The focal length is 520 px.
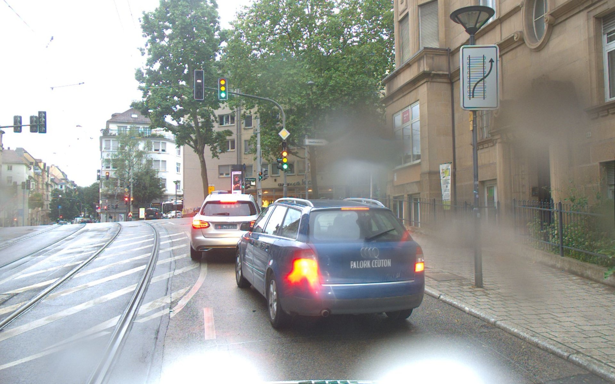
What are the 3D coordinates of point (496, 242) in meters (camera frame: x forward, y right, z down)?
(14.25, 5.07, 1.39)

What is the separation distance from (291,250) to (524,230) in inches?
416

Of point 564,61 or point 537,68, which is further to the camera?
point 537,68

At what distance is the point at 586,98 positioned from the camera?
1211 centimetres

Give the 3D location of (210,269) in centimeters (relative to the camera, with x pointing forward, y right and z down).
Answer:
(1068, -210, 160)

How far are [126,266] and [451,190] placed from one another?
10.6m

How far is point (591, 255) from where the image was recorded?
31.5 feet

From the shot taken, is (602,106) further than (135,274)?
Yes

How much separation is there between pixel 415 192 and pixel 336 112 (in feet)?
111

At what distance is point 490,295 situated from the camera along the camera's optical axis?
7591 mm

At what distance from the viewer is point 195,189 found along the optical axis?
213 feet

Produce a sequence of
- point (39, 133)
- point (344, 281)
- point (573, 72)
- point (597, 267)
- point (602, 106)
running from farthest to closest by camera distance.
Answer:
point (39, 133), point (573, 72), point (602, 106), point (597, 267), point (344, 281)

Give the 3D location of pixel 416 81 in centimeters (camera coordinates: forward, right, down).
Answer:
(1879, 378, -373)

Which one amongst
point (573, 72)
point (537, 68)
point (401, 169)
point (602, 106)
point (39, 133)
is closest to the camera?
point (602, 106)

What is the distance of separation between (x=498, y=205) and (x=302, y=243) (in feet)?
33.4

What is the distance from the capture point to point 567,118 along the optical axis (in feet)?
39.8

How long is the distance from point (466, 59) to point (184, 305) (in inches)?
223

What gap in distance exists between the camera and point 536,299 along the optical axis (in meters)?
7.21

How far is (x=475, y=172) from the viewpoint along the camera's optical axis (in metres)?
16.9

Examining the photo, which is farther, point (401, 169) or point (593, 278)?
point (401, 169)

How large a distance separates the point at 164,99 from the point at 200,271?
137 feet

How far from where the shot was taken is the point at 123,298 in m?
7.59

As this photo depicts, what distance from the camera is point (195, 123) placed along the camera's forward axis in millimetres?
52964
